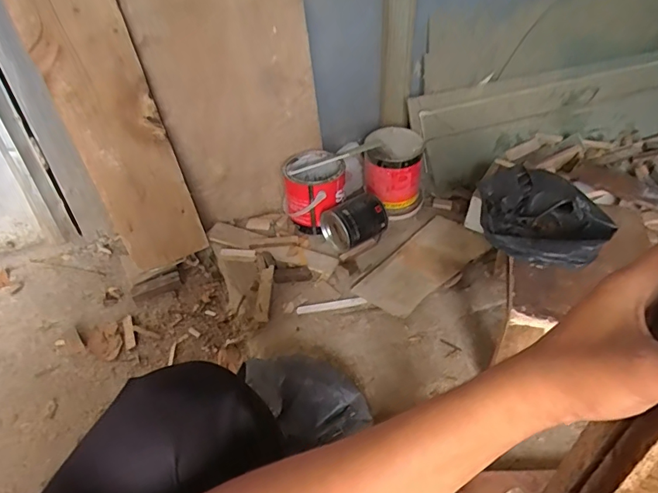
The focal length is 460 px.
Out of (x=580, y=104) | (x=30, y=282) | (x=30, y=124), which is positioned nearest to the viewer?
(x=30, y=124)

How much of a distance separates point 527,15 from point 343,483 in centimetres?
137.2

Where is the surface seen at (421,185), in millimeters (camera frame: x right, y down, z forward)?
(252, -166, 1259)

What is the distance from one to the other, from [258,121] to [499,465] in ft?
2.962

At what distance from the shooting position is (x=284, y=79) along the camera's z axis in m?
1.175

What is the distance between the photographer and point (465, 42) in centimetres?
124.7

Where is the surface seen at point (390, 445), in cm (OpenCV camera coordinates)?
(3.5, 11.4, 26.4)

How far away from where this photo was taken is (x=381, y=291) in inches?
39.56

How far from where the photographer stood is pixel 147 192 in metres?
1.088

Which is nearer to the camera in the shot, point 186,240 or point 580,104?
point 186,240

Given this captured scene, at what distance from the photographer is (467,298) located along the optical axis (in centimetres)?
99.5

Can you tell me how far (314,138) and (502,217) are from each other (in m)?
0.578

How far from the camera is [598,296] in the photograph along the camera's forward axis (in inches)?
10.43

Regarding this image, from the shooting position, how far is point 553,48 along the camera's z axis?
1.326 meters

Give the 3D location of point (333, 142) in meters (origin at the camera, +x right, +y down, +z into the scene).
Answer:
(0.012, -0.300, 1.341)

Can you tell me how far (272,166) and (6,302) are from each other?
0.720 metres

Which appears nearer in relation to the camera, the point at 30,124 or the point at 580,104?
the point at 30,124

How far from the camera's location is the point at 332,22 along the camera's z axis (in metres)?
1.134

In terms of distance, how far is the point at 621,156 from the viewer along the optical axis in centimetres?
135.2

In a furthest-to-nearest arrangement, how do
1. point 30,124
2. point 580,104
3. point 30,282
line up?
point 580,104 > point 30,282 > point 30,124

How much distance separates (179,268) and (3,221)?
464mm

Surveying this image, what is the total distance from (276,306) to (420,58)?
2.510 ft
